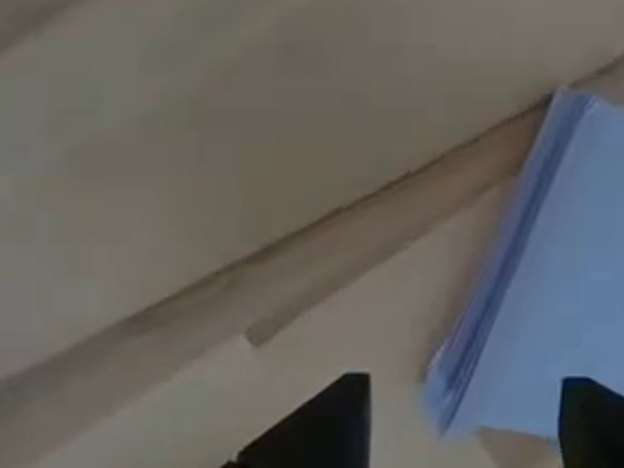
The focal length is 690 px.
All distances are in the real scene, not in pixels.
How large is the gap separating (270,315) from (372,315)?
0.85 inches

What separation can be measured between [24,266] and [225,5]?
0.061 metres

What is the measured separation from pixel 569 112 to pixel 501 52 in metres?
0.019

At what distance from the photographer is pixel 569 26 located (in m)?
0.131

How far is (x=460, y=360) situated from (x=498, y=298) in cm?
1.7

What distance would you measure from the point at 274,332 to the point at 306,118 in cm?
4.5

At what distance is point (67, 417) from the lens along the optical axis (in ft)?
0.489

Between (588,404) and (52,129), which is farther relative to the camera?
(52,129)

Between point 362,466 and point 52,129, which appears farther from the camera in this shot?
point 52,129

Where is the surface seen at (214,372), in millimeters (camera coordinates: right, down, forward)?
(-20, 30, 149)

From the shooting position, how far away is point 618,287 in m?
0.150

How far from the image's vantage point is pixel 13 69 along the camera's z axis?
127 millimetres

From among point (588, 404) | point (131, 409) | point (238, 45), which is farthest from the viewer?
point (131, 409)

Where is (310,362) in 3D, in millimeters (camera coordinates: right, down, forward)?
(0, 28, 150)

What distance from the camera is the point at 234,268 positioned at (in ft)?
0.464

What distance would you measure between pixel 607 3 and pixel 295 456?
0.106 m

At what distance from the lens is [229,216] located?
5.44 inches

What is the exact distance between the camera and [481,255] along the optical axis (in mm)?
145

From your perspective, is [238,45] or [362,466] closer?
[362,466]

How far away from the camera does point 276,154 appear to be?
13.5 centimetres

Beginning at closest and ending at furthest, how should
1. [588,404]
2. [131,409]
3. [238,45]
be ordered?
[588,404] → [238,45] → [131,409]

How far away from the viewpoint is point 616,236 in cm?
14.5

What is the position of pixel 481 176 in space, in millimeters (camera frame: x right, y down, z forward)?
(35, -12, 139)
